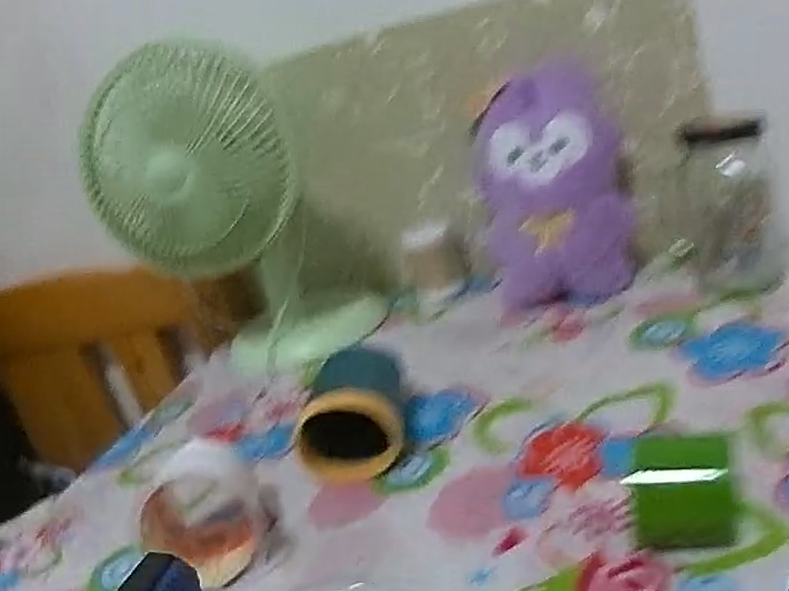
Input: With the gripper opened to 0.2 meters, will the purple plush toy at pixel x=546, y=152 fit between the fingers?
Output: yes
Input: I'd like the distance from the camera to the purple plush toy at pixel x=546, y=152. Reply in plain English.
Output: Roughly 0.607 meters from the viewpoint.
